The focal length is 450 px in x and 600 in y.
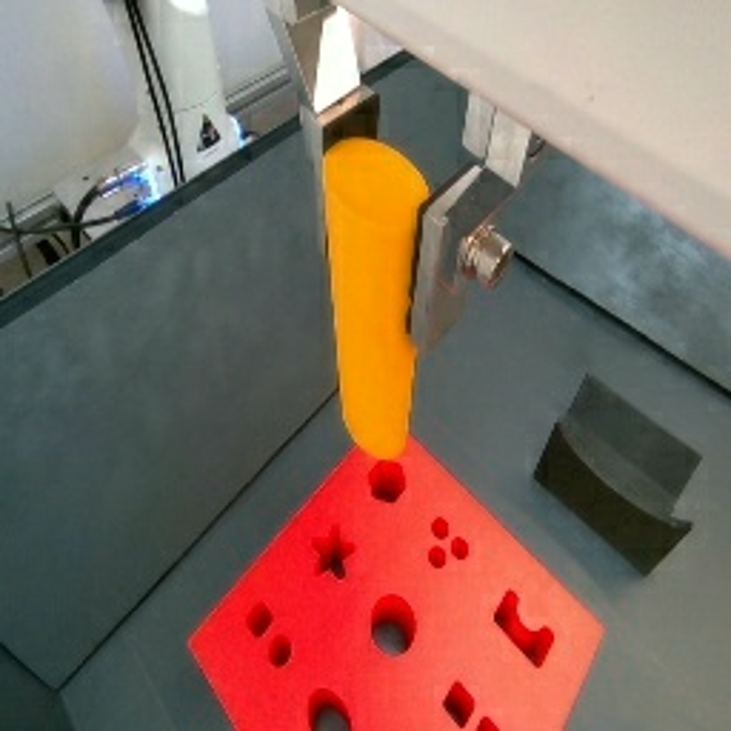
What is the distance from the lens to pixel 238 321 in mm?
454

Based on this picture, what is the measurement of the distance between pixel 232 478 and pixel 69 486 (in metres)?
0.140

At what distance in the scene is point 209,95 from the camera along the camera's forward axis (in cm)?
57.0

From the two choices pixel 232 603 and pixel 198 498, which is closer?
pixel 232 603

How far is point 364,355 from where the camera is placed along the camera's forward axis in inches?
6.00

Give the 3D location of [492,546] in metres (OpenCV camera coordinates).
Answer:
(0.115, 0.114, 0.379)

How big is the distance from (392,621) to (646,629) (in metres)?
0.227

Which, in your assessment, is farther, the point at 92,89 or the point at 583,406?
the point at 92,89

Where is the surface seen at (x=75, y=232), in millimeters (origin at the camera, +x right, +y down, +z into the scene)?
(-399, -145, 629)

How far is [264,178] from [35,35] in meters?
0.575

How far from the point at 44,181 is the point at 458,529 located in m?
0.879

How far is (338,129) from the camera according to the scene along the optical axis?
0.135 m

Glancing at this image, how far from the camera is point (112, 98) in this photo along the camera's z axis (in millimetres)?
853

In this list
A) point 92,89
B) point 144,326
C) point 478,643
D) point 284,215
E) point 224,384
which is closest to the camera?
point 478,643

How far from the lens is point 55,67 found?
77.1 centimetres

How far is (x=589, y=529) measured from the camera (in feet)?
1.440

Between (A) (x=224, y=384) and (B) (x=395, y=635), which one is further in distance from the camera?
(A) (x=224, y=384)

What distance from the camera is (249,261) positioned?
462 millimetres

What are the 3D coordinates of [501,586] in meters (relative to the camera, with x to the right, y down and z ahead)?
(0.117, 0.133, 0.362)

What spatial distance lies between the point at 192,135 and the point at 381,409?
0.522m

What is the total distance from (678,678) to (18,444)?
56.0cm

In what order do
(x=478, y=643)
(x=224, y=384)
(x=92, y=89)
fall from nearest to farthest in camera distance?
(x=478, y=643) → (x=224, y=384) → (x=92, y=89)

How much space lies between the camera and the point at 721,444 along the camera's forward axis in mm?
487
